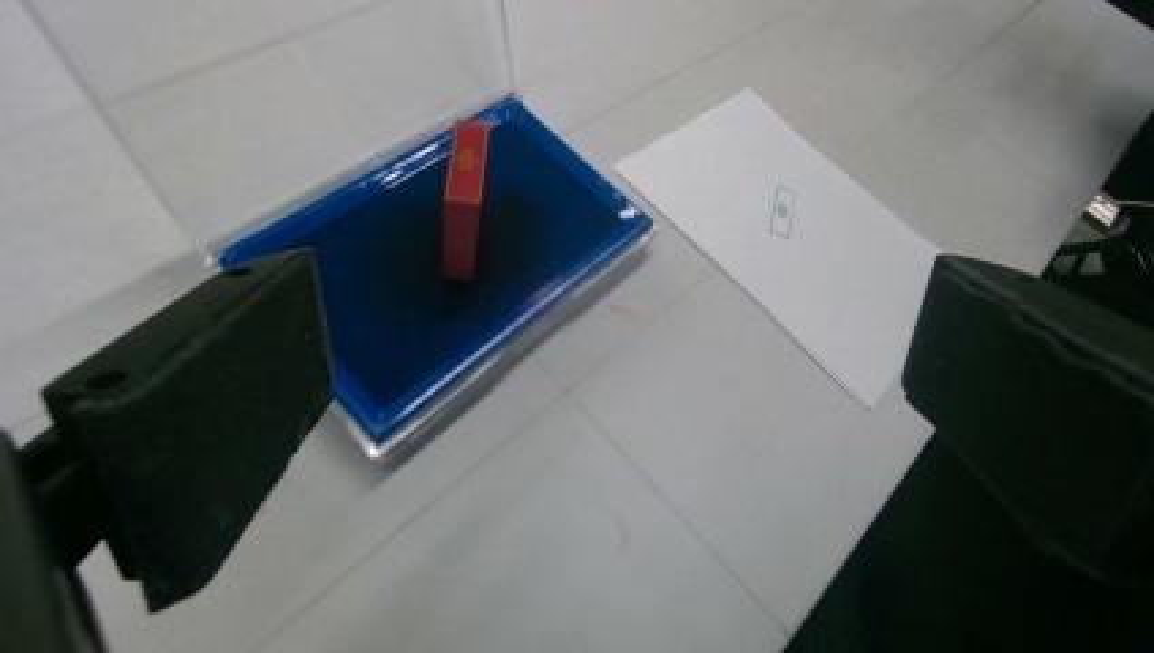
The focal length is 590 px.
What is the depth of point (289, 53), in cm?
20.7
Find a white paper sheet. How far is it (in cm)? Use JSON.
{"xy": [806, 240], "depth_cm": 26.9}
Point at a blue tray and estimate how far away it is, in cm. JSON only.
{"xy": [425, 333], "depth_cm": 19.2}
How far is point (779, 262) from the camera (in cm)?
25.9
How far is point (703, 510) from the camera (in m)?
0.200
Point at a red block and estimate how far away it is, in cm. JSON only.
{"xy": [469, 131], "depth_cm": 18.2}
